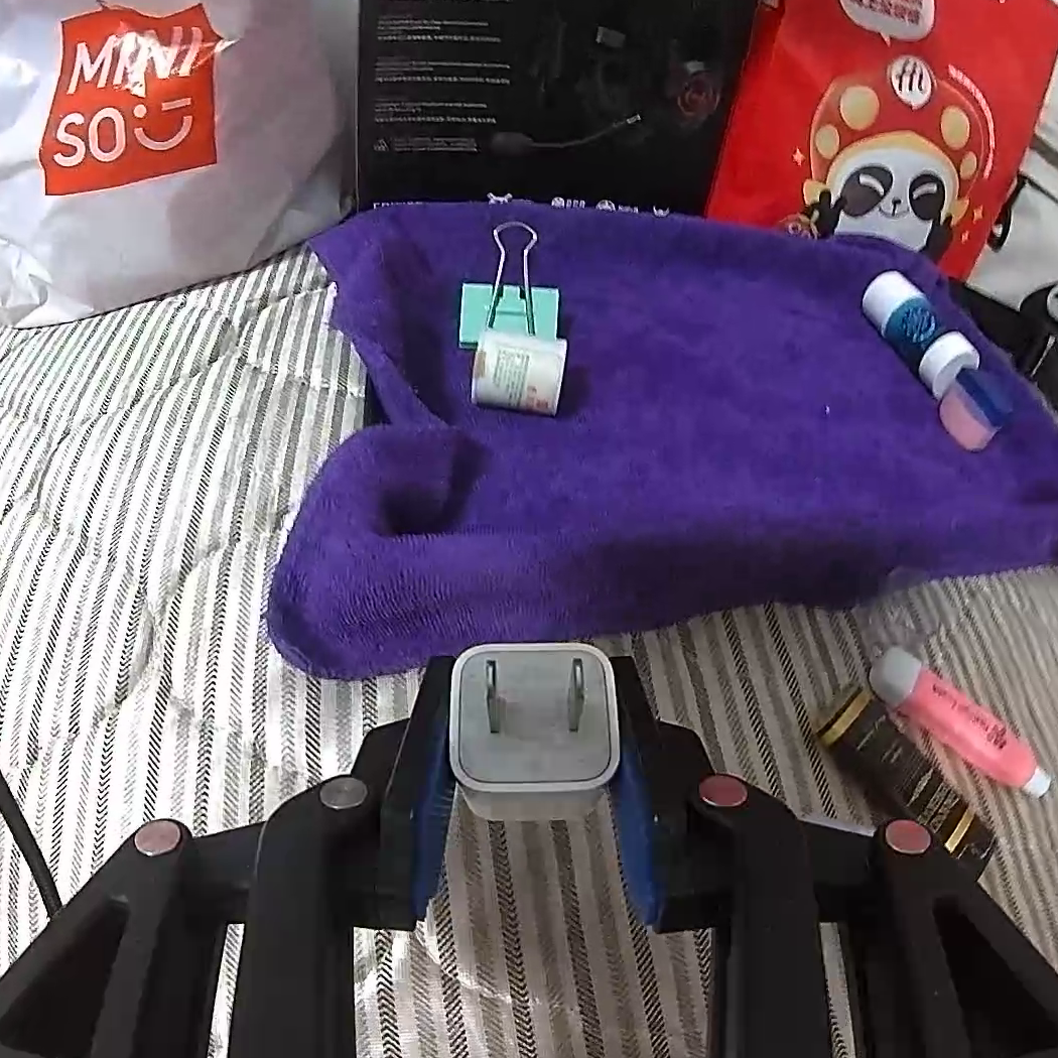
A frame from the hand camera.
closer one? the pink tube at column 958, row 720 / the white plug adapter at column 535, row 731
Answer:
Should be the white plug adapter.
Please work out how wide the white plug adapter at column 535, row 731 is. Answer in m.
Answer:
About 0.028 metres.
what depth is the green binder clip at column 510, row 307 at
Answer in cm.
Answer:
I'd estimate 24.9 centimetres.
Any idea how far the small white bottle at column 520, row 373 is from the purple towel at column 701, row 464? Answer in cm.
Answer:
I get 7.5 centimetres.
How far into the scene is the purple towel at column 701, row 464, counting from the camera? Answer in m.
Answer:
Around 0.225 metres.
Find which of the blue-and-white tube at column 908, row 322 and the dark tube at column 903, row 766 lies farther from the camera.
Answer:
The blue-and-white tube, it's more distant.
